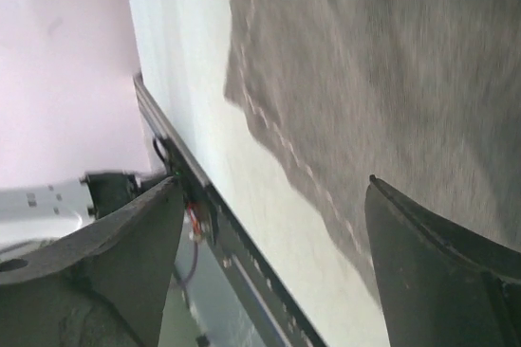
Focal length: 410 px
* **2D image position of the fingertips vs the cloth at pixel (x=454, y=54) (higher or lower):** lower
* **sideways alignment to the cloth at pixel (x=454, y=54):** right by 67 millimeters
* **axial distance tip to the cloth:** 38 millimeters
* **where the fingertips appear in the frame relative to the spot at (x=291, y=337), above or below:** above
